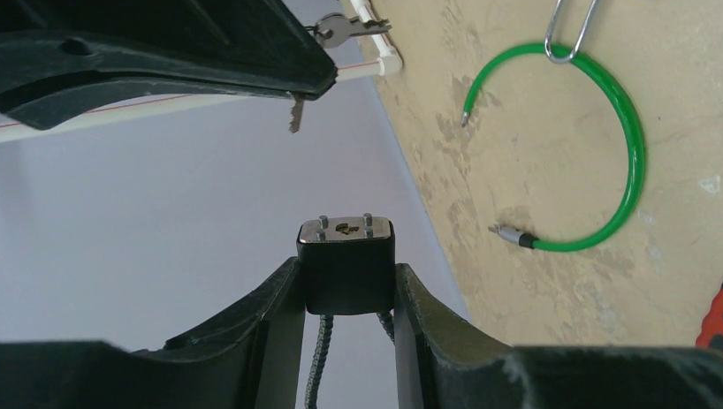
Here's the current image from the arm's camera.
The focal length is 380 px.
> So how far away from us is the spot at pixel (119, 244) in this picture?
27.5 inches
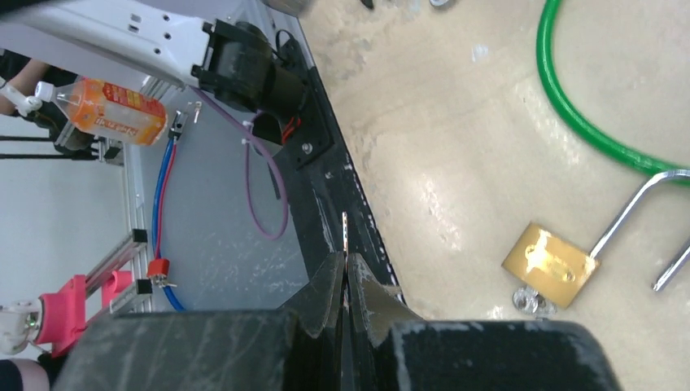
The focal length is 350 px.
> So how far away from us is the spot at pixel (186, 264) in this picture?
24.1 inches
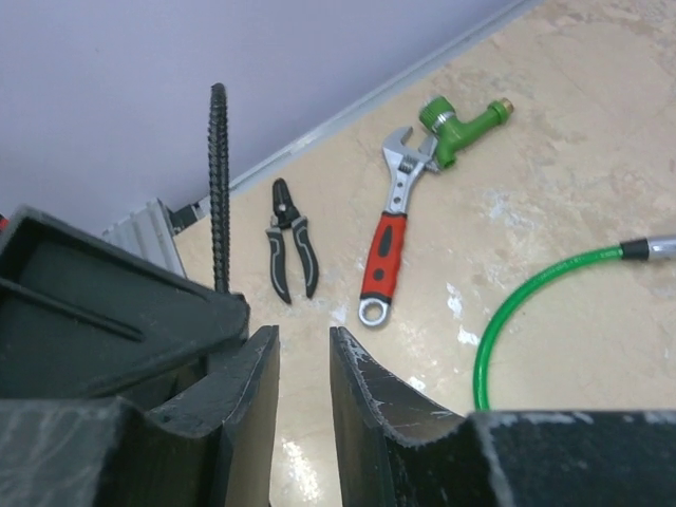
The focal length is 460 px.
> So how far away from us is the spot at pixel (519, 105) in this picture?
22.0 inches
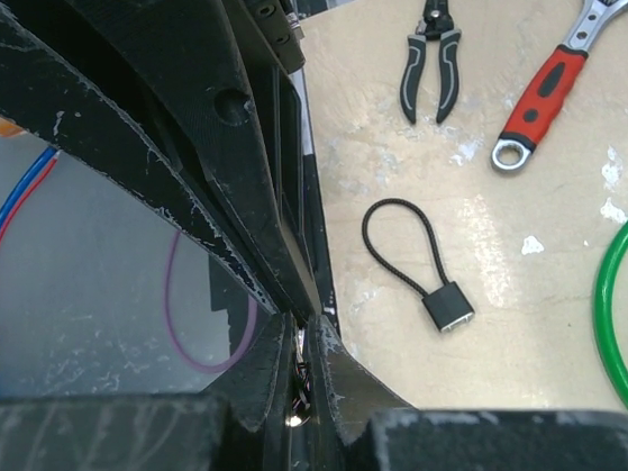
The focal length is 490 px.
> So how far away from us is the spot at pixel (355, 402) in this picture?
3.1 inches
